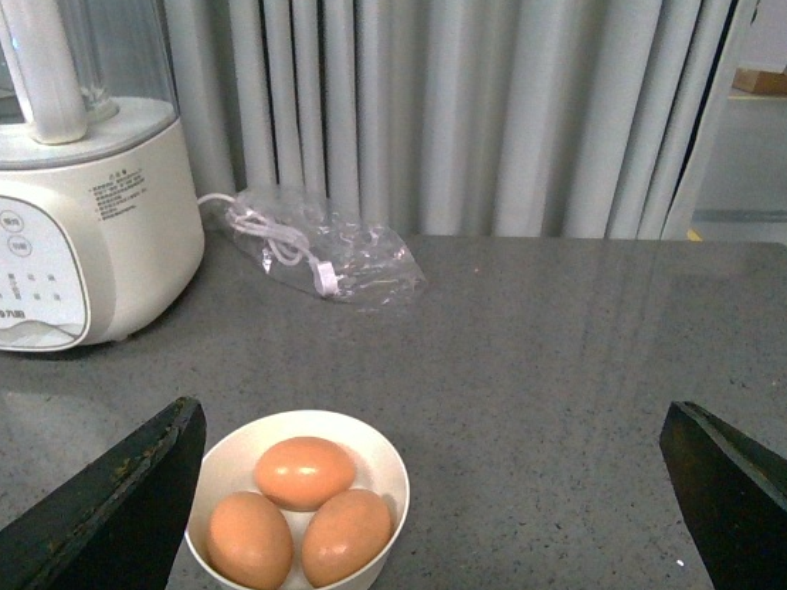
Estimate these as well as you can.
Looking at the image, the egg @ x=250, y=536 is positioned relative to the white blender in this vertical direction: down.
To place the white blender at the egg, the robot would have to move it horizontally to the right in the image.
